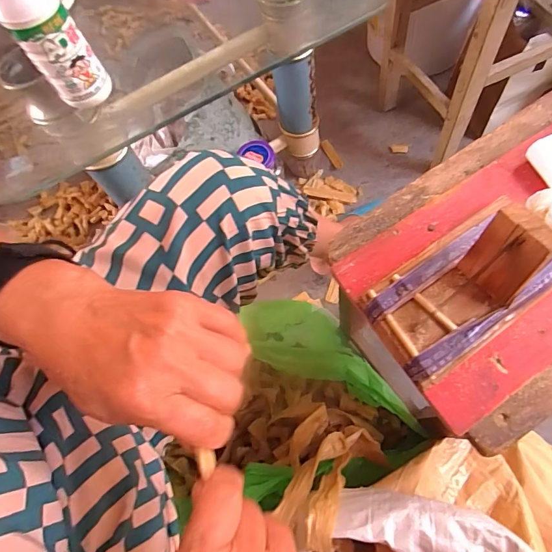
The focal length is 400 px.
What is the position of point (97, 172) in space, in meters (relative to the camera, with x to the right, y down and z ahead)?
(-0.248, -0.149, 0.604)

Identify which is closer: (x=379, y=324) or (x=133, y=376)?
(x=133, y=376)

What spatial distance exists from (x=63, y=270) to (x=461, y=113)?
0.685 metres

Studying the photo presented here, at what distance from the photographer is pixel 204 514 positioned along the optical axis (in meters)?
0.203

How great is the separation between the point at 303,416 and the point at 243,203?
29.3 cm

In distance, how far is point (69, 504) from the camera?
1.007ft

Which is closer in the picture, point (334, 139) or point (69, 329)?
point (69, 329)

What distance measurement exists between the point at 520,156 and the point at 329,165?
22.98 inches

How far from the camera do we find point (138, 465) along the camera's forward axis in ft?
1.148

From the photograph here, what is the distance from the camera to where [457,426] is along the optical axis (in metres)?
0.284

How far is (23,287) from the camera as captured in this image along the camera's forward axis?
255 millimetres

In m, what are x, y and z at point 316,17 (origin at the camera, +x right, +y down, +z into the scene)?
(0.050, -0.295, 0.449)

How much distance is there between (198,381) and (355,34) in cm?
106.0

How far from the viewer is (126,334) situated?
239mm

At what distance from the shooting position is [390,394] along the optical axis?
517 millimetres

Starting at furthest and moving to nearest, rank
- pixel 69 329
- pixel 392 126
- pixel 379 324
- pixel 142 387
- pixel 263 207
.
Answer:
1. pixel 392 126
2. pixel 263 207
3. pixel 379 324
4. pixel 69 329
5. pixel 142 387

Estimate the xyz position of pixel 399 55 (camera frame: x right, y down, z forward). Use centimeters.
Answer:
(25.4, -44.6, 77.3)

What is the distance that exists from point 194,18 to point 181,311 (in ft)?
3.670

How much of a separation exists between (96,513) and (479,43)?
28.56 inches

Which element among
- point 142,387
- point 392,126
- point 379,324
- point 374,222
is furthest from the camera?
point 392,126

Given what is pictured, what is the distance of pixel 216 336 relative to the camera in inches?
10.08

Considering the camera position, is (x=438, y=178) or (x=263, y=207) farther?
(x=263, y=207)

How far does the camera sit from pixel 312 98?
2.334ft
